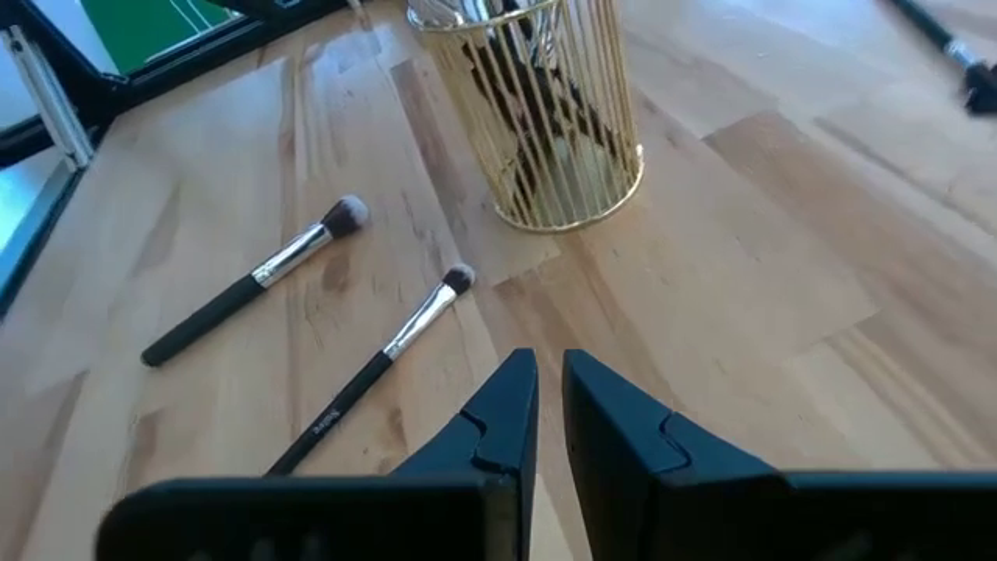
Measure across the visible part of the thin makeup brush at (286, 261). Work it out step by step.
Real size ≈ 14.1 cm
Endpoints: (152, 366), (362, 204)
Size in the image = √((362 − 152)² + (366 − 204)²) = 265 px
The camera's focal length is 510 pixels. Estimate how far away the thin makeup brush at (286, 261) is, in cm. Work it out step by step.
Depth = focal length × real size ÷ size in the image = 510 × 14.1 ÷ 265 = 27.1 cm
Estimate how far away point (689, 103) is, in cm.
27.5
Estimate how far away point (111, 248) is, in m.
0.379
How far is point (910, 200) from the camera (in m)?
0.194
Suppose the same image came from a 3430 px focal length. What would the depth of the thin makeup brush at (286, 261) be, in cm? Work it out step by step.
Depth = focal length × real size ÷ size in the image = 3430 × 14.1 ÷ 265 = 182.5 cm
